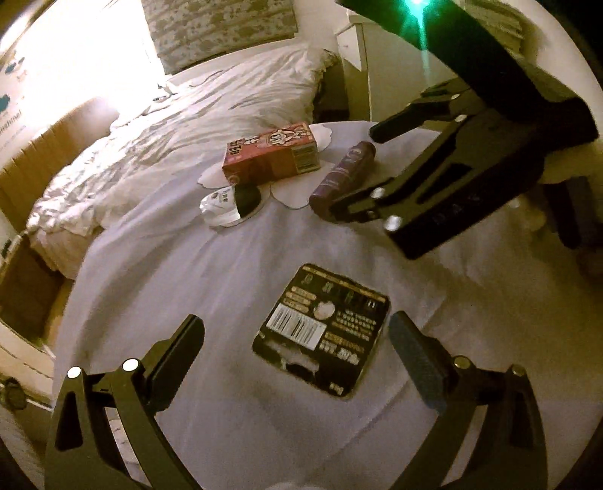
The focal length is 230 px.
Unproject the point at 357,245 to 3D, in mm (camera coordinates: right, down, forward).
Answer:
(40, -4, 149)

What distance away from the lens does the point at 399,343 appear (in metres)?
0.092

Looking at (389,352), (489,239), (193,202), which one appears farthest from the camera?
(193,202)

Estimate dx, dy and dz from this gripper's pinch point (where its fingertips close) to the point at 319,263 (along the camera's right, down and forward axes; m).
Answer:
(0.014, -0.028, 0.016)

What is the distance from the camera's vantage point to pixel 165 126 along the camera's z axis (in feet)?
3.341

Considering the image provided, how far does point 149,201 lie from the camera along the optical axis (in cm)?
23.5

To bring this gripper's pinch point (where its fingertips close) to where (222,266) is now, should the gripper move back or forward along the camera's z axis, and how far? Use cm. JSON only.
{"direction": "forward", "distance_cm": 3.1}

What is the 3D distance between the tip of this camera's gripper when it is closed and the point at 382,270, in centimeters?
5.8

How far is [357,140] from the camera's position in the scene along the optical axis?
0.225 meters

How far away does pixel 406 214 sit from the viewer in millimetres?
81

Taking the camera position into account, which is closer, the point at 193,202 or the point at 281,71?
the point at 193,202

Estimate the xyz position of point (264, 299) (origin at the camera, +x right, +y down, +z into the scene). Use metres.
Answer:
(-0.019, 0.029, 0.138)

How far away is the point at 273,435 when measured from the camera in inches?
3.47

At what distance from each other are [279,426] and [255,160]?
197 millimetres

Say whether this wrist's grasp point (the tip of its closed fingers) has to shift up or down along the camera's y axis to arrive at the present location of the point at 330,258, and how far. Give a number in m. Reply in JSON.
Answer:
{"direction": "up", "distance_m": 0.031}

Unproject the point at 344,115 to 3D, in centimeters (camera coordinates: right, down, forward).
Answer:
(36.7, -105.5, 154.5)

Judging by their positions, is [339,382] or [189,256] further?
[189,256]

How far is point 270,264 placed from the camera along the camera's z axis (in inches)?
6.06

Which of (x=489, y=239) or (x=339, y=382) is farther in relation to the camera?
(x=489, y=239)

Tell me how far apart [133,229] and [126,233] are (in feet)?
0.037

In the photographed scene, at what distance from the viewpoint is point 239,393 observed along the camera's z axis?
105 millimetres

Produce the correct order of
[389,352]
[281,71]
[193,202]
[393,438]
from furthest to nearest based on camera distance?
[281,71] > [193,202] > [389,352] > [393,438]

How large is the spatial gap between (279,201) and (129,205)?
43.1cm

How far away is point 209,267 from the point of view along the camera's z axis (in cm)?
16.2

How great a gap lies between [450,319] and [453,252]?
0.163 ft

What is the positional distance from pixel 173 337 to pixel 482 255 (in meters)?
0.190

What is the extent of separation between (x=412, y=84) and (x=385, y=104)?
4.42 inches
